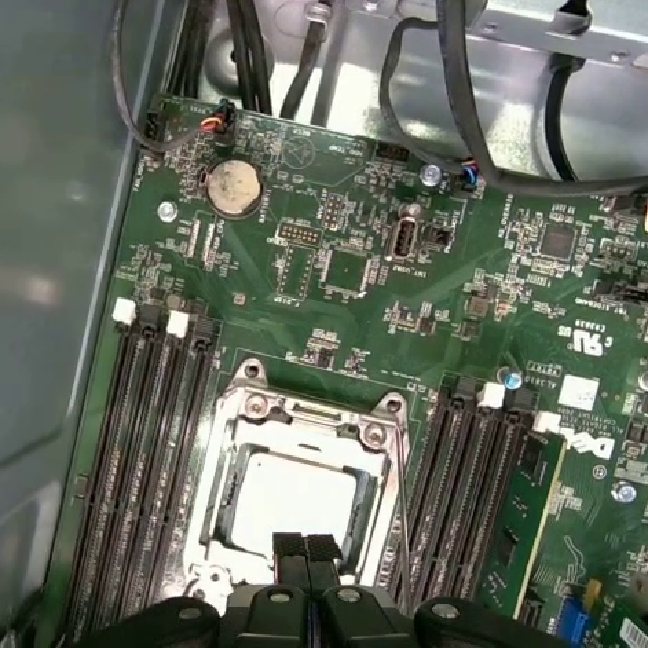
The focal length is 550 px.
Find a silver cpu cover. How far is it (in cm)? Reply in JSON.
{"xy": [293, 465], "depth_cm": 20.6}
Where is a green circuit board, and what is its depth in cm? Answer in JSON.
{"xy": [348, 324], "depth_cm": 20.9}
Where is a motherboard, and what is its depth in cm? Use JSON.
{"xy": [418, 365], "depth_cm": 20.9}
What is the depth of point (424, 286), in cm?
20.7
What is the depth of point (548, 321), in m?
0.20
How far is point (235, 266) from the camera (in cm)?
21.1
